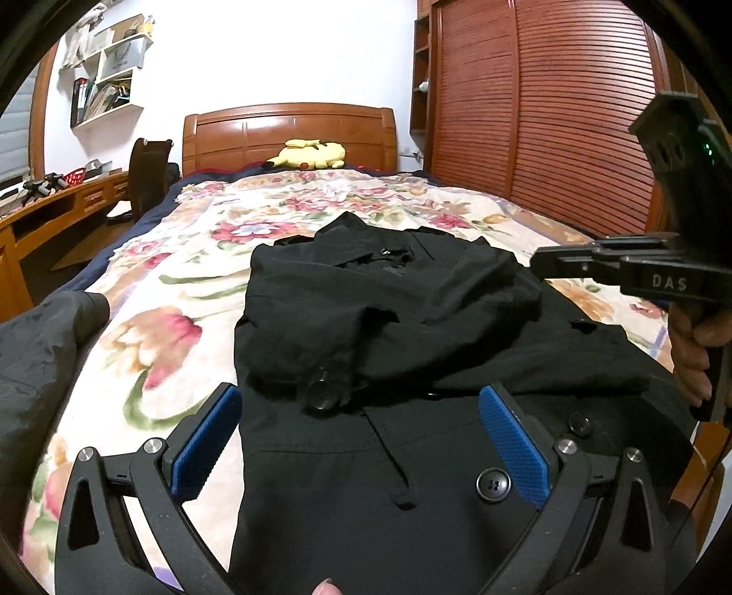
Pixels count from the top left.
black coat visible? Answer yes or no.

Yes.

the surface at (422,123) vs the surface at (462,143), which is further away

The surface at (422,123).

